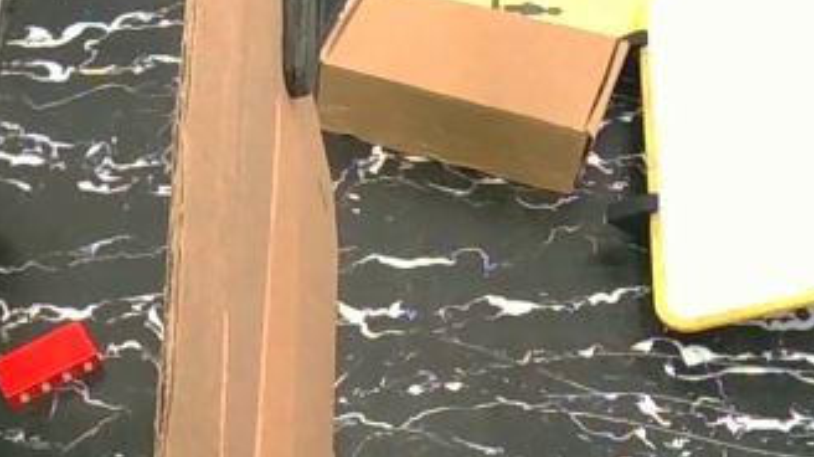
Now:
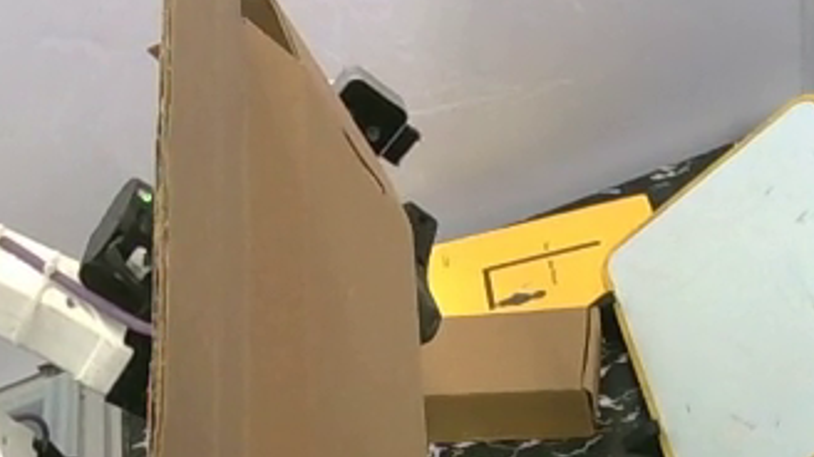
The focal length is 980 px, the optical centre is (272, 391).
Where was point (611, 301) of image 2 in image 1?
[640, 44]
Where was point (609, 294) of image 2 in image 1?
[640, 34]
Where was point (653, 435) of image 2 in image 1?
[644, 213]
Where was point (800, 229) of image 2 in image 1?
out of view
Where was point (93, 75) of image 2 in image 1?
out of view
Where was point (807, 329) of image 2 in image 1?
out of view
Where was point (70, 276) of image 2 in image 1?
out of view
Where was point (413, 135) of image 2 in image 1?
out of view
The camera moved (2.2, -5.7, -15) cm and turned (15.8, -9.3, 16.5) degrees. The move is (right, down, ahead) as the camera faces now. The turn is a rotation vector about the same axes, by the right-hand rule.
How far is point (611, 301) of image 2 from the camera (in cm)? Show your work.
Match in image 1: (640, 44)
Lens distortion: small
Without the rotation = (640, 44) rotated by (-15.8, 9.3, -16.5) degrees = (720, 201)
Parallax in x = 720 − 611 = 109 px
Pixels from centre = 720 − 272 = 448 px
Depth = (focal length × move right − pixels from centre × move ahead) / parallax = (980 × 2.2 − 448 × (-15)) / 109 = (2156 − (-6720)) / 109 = 8876 / 109 = 81.4 cm
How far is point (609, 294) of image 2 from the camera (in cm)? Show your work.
Match in image 1: (640, 34)
Lens distortion: small
Without the rotation = (640, 34) rotated by (-15.8, 9.3, -16.5) degrees = (716, 193)
Parallax in x = 716 − 609 = 107 px
Pixels from centre = 716 − 272 = 444 px
Depth = (focal length × move right − pixels from centre × move ahead) / parallax = (980 × 2.2 − 444 × (-15)) / 107 = (2156 − (-6660)) / 107 = 8816 / 107 = 82.4 cm
